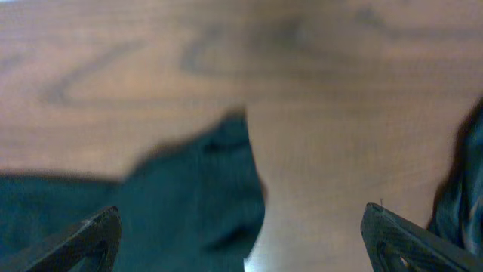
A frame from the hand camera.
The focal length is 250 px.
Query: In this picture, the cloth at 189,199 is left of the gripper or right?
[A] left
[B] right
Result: [A]
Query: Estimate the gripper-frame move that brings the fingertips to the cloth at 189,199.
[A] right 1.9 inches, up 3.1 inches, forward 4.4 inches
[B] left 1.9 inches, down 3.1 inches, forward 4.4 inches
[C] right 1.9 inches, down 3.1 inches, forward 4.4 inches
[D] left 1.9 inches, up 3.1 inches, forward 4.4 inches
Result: [B]
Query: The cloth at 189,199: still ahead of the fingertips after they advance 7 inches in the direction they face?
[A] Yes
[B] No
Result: [B]
